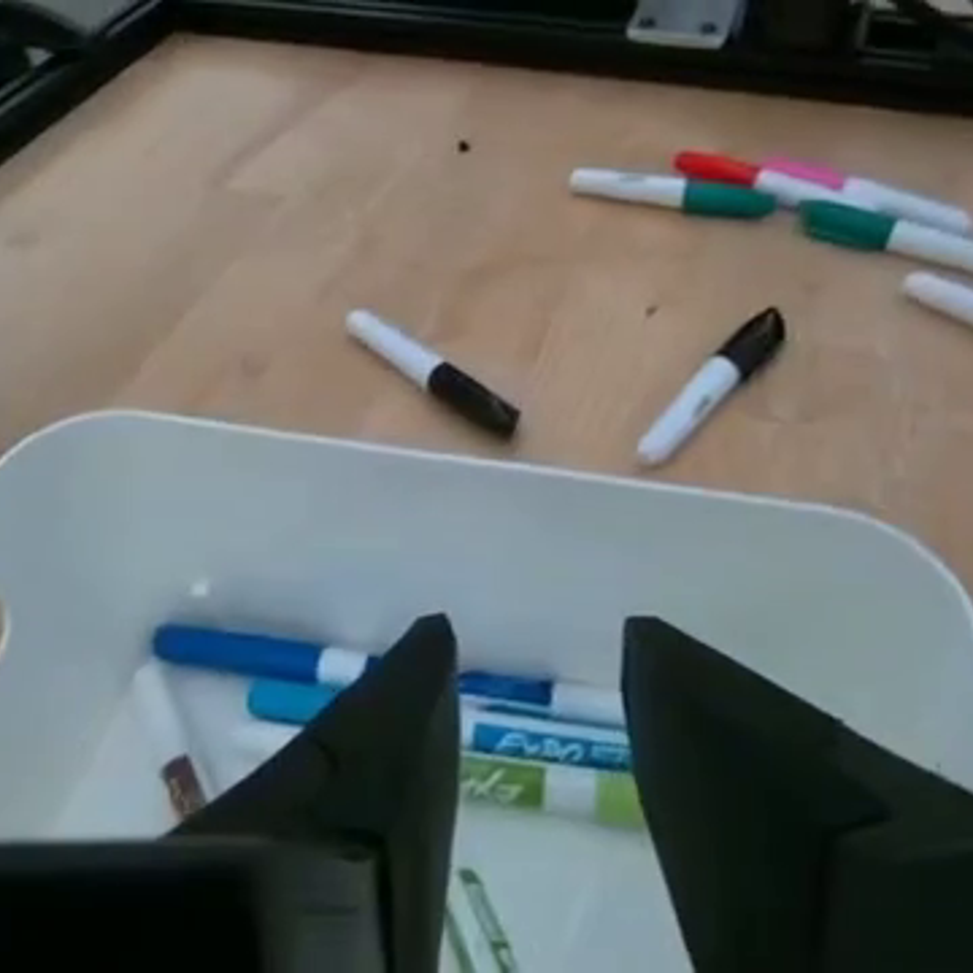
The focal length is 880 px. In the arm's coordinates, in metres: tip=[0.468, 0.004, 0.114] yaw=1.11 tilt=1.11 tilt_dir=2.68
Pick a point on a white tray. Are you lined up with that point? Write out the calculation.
White tray: pixel (525, 555)
Spot straight below the gripper: (504, 936)
Offset right in the picture ≈ 0.006 m
Offset up in the picture ≈ 0.063 m
Picture right, in the arm's axes = (cos(yaw), sin(yaw)) = (cos(1.11), sin(1.11)) = (0.445, 0.896)
Picture up, in the arm's axes = (-sin(yaw), cos(yaw)) = (-0.896, 0.445)
Move = offset right × picture right + offset up × picture up = 0.006 × (0.445, 0.896) + 0.063 × (-0.896, 0.445) = (-0.054, 0.033) m
New position = tip + move = (0.468, 0.004) + (-0.054, 0.033) = (0.414, 0.037) m
Length of the move = √((-0.054)² + 0.033²) = 0.063 m
Lined up (within 0.02 m)? 0.063 ≥ 0.02, so no
